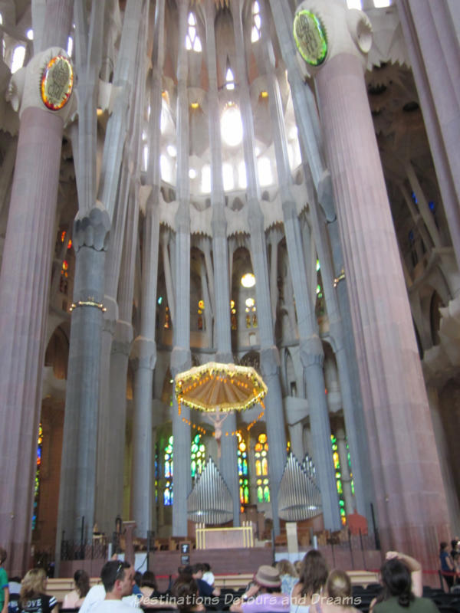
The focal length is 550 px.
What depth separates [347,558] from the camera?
1203cm

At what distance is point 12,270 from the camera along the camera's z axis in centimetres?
1262

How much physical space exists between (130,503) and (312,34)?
17988 millimetres

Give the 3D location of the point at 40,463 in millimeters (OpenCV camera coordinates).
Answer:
(-8036, 6640, 23281)

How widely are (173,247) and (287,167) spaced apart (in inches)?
273

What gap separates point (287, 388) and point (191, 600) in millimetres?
25218

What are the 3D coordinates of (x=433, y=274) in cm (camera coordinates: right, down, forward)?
(823, -129, 2222)

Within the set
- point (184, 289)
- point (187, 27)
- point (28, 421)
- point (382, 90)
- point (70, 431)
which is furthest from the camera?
point (187, 27)

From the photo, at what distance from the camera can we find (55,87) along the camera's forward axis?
1509 centimetres

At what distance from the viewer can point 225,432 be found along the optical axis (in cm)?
2397

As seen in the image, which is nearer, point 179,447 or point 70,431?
point 70,431

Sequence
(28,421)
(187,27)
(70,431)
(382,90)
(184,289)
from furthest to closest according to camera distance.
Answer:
(187,27), (184,289), (382,90), (70,431), (28,421)

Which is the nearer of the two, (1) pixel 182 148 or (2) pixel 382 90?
(2) pixel 382 90

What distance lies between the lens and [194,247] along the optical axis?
2952cm

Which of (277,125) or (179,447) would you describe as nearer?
(179,447)

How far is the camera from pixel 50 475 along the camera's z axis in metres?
23.4

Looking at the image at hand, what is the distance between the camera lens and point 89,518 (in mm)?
14953

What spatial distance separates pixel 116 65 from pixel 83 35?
2.73 meters

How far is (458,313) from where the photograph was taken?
643 inches

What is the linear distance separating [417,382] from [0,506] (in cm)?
879

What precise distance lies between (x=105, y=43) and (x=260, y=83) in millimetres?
11361

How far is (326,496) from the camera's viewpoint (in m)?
21.5

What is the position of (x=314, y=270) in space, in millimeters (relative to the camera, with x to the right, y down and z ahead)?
(4007, -1722, 26000)
